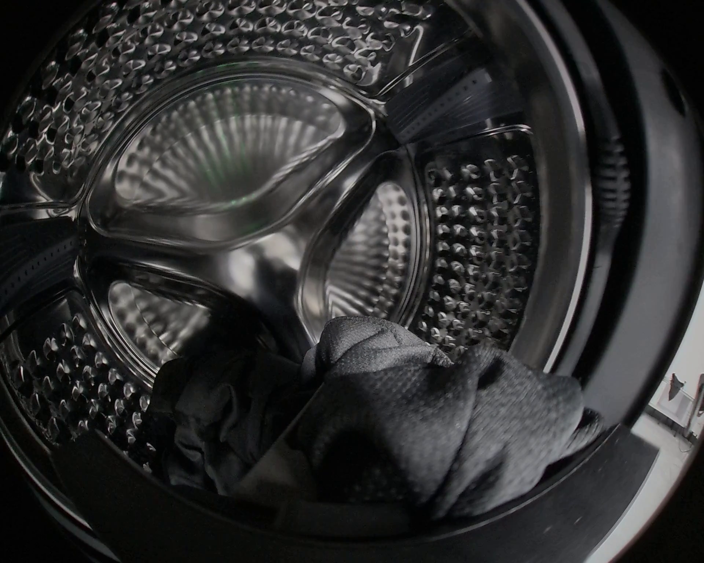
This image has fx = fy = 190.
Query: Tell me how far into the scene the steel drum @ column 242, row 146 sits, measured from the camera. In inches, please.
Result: 6.0 inches
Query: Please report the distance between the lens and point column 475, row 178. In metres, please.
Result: 0.193 metres
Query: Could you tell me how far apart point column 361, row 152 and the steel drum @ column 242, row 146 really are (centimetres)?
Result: 14.2 centimetres
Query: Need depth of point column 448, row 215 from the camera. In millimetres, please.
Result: 260 millimetres
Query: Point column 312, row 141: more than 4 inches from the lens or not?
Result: yes
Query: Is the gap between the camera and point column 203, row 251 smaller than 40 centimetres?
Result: yes
